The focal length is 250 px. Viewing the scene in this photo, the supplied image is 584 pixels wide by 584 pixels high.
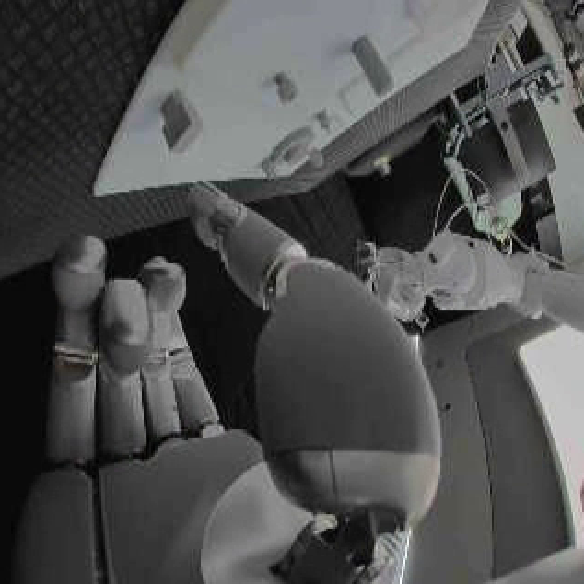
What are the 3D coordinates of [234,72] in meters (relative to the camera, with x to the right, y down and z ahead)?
(-0.025, -0.096, 0.112)

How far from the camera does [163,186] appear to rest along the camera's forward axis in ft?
0.686

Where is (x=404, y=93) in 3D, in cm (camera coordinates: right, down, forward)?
(21.5, -27.3, 37.7)

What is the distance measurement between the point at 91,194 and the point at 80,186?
0.016 metres

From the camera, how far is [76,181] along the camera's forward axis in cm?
11.5

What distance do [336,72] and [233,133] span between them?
9.9 cm

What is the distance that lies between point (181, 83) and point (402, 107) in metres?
0.529

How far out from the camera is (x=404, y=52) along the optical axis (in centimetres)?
21.5

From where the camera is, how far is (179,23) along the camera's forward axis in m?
0.076

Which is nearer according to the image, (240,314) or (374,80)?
(374,80)

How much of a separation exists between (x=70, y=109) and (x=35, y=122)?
19 millimetres

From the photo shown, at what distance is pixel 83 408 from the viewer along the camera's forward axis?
0.064 m

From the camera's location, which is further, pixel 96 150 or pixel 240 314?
pixel 240 314

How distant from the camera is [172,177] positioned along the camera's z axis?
20.1 centimetres

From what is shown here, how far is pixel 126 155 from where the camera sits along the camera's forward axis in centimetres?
12.8

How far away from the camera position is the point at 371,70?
14.7cm

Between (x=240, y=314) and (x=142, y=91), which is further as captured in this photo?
(x=240, y=314)

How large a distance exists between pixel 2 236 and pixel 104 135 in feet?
0.323

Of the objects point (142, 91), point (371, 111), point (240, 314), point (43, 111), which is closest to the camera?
point (43, 111)

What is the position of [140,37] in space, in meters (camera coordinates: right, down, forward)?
(-0.060, -0.094, 0.074)

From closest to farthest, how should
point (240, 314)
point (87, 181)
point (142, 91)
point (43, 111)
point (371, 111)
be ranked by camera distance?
1. point (43, 111)
2. point (142, 91)
3. point (87, 181)
4. point (371, 111)
5. point (240, 314)

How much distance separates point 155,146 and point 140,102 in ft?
0.155

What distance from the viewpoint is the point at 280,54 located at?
12.0cm
